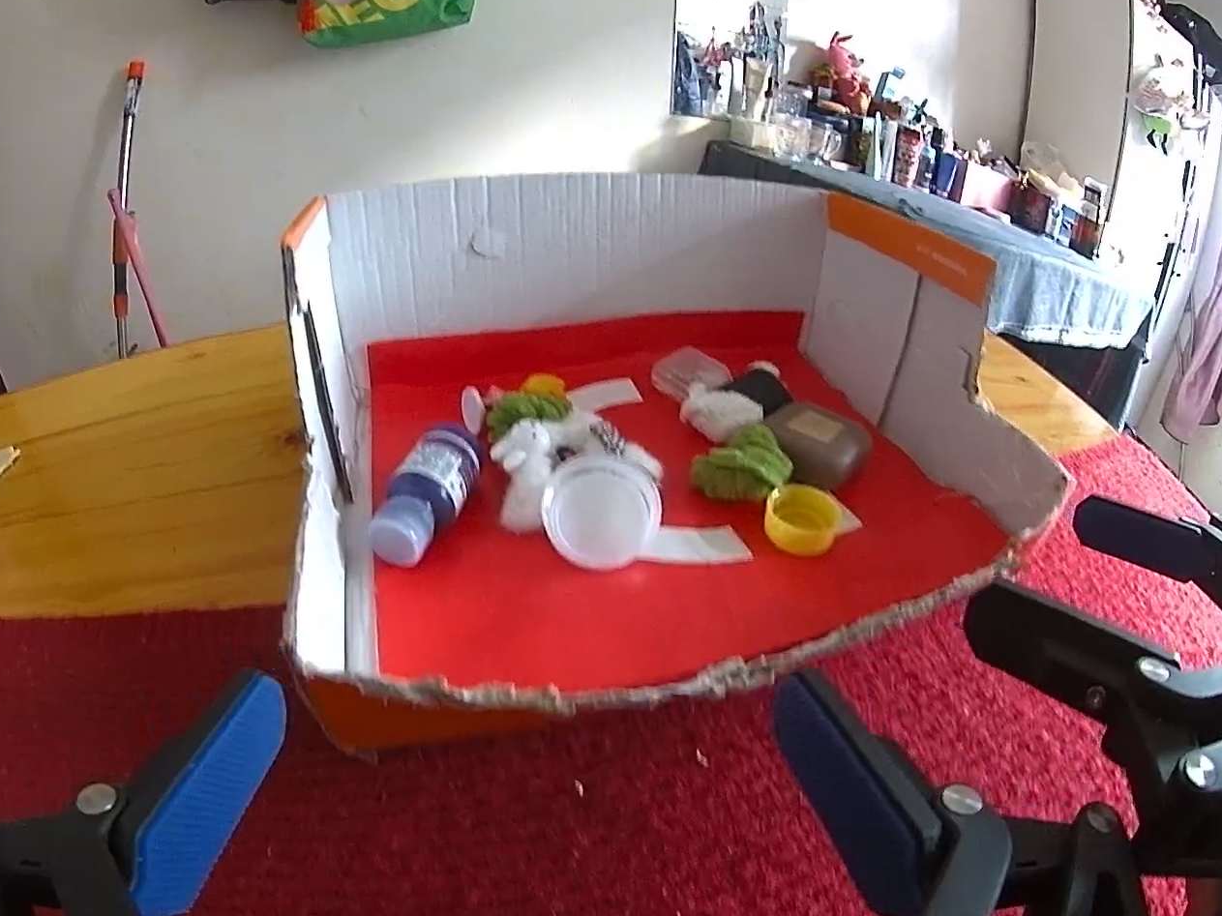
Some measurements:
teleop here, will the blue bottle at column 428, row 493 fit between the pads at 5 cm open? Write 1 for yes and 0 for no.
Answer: 1
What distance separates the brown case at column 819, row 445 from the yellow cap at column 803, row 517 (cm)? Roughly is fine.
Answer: Close to 4 cm.
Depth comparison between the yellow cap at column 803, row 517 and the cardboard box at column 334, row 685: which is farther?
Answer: The yellow cap is the farther one.
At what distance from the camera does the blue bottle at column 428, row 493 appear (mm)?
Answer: I'd say 207 mm.
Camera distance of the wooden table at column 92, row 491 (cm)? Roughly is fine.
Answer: That's 26 cm.
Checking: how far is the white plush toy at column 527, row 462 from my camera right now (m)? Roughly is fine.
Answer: I'd estimate 0.22 m.
